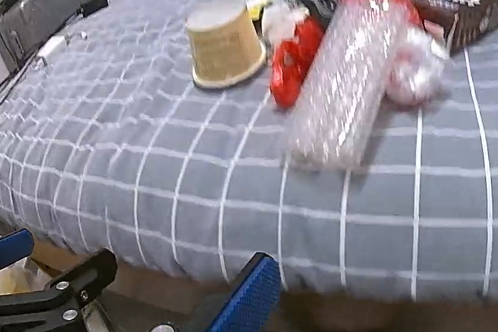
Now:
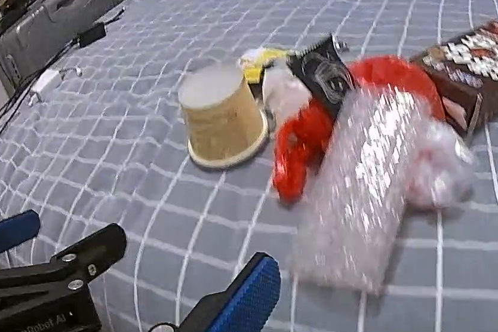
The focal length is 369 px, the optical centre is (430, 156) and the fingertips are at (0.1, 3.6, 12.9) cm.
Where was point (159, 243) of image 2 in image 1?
[162, 150]
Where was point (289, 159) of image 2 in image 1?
[285, 71]
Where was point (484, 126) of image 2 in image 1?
[463, 48]
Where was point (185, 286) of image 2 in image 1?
[184, 183]
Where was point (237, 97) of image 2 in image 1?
[239, 21]
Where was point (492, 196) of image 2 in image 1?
[469, 97]
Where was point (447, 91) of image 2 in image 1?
[428, 16]
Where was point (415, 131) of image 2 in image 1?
[395, 30]
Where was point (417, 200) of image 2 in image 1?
[397, 94]
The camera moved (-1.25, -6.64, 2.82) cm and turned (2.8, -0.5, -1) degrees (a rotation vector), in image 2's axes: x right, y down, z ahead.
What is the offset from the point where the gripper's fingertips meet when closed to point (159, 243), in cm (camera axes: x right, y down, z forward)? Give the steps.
Same point in image 1: (162, 150)
Lens distortion: too large to triangulate
Depth: about 23.2 cm
Right of the camera: about -21.9 cm
Down from the camera: about 7.0 cm
Offset = (right, down, depth) - fingertips = (-21.9, 7.0, 23.2) - (0.1, 3.6, 12.9) = (-22.0, 3.4, 10.3) cm
Between the fingers? no
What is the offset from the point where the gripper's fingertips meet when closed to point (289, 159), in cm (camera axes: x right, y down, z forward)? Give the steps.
Same point in image 1: (285, 71)
Lens distortion: too large to triangulate
Depth: about 27.8 cm
Right of the camera: about -11.2 cm
Down from the camera: about 0.2 cm
Offset = (right, down, depth) - fingertips = (-11.2, 0.2, 27.8) - (0.1, 3.6, 12.9) = (-11.3, -3.4, 14.9) cm
Between the fingers? no
